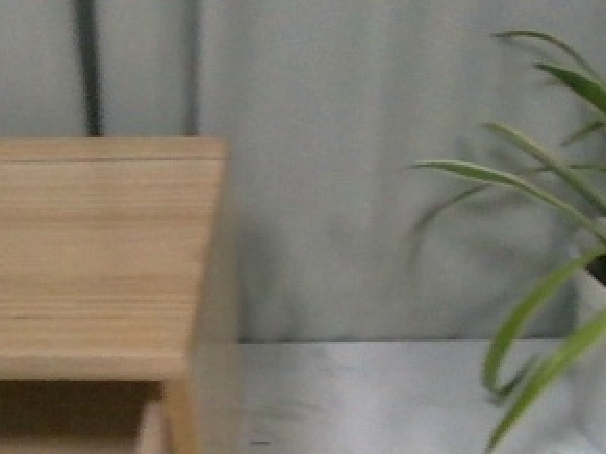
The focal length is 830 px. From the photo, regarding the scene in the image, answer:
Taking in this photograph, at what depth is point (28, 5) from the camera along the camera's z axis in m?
0.526

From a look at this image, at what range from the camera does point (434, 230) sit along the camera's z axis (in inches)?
25.20

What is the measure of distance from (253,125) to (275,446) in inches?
8.90

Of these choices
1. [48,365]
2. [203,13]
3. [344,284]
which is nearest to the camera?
[48,365]

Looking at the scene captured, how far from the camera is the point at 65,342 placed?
312 mm

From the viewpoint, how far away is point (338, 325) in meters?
0.685

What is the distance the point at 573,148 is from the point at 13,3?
0.395 meters

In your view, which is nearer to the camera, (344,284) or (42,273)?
(42,273)

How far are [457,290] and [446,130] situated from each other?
13.7 cm

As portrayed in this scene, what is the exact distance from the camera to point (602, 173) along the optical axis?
618mm

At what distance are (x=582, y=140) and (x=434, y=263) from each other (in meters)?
0.138

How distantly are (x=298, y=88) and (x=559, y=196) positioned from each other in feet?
0.672

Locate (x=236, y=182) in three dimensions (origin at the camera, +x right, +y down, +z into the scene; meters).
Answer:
(-0.049, -0.032, 0.612)

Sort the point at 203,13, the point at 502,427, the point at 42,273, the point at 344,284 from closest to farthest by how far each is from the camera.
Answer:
the point at 42,273 → the point at 502,427 → the point at 203,13 → the point at 344,284

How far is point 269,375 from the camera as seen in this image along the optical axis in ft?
2.136

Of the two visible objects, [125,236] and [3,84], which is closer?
[125,236]

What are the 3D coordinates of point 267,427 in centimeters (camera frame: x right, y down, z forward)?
(-2.6, 14.6, 59.2)

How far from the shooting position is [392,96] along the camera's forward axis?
590mm

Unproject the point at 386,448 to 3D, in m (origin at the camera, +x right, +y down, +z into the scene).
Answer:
(0.058, 0.155, 0.573)

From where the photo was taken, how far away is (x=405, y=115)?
1.957 feet

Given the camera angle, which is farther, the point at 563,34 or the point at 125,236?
the point at 563,34

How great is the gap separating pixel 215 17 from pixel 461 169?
188mm

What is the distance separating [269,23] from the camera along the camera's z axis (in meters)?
0.559
